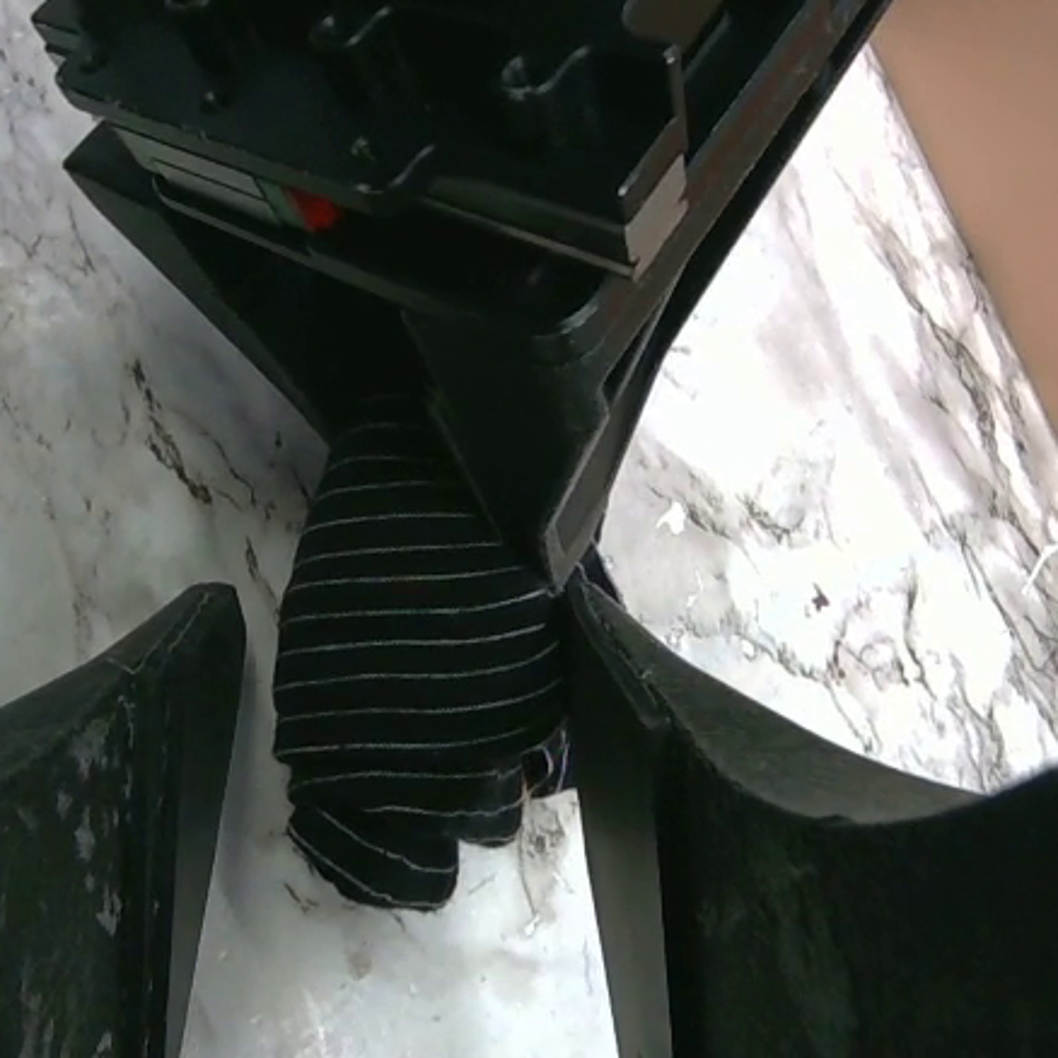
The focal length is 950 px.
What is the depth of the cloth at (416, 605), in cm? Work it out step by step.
Physical span ~ 7.9 cm
Edges: (408, 398), (428, 910)
Span in pixels = sqrt((428 - 408)**2 + (910 - 398)**2) = 512 px
Distance = focal length * physical span / span in pixels = 950 * 7.9 / 512 = 14.7 cm
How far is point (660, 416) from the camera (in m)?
0.231
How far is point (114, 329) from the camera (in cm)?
18.0
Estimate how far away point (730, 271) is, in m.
0.255
